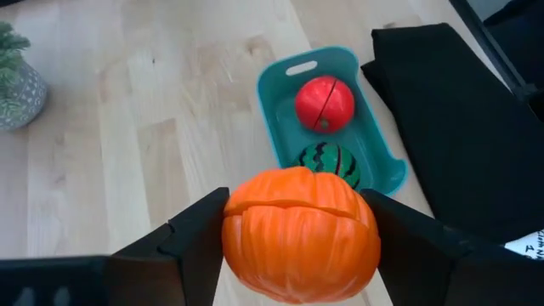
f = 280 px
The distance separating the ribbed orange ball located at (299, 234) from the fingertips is 0.036 m.
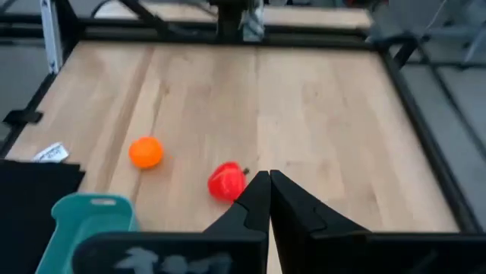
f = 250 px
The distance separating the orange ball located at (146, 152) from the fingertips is 0.316 m.
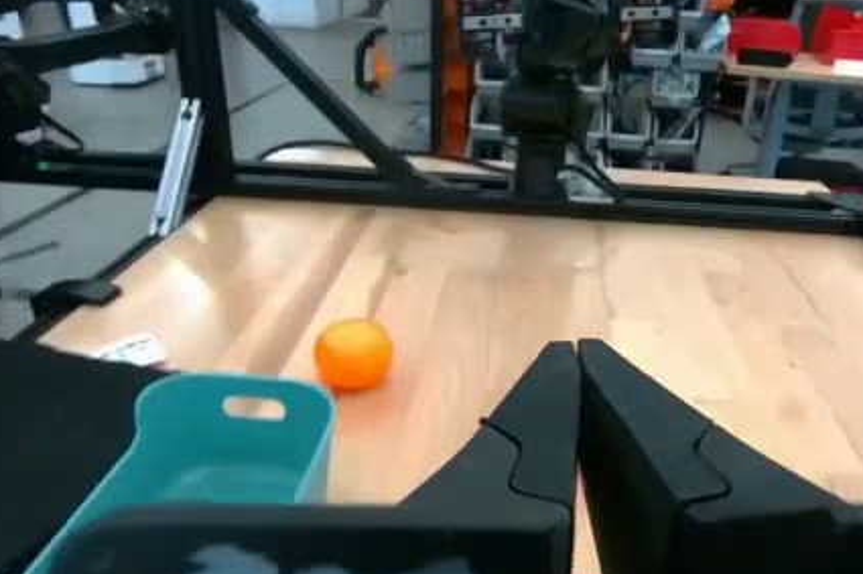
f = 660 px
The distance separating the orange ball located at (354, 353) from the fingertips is 0.340 m.
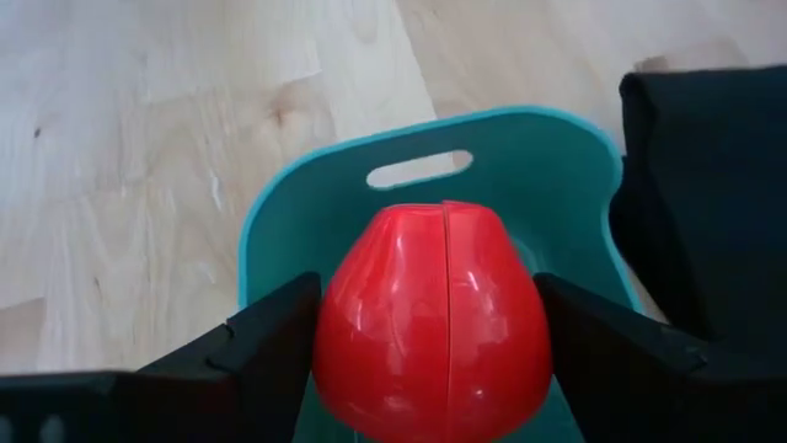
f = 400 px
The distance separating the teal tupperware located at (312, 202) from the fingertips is 0.045 m.
